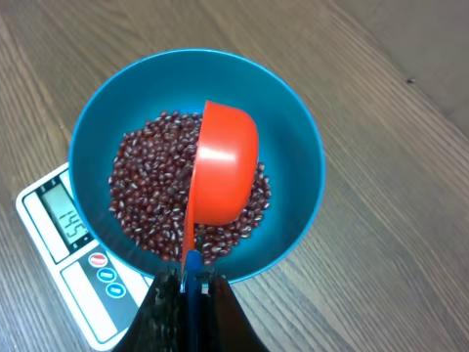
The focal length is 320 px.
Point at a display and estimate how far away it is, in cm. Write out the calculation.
Position in the image: (58, 200)
Edges: (51, 189), (78, 239)
Span in pixels = √((78 - 51)² + (239 - 189)²) = 57 px
Actual span ≈ 5.1 cm
Depth = focal length · actual span / span in pixels = 320 · 5.1 / 57 = 28.6 cm
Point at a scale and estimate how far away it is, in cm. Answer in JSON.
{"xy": [103, 287], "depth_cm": 25.6}
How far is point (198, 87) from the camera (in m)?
0.26
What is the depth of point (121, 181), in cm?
24.3
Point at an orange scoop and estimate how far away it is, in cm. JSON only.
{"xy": [227, 154], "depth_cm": 13.9}
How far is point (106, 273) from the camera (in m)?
0.26
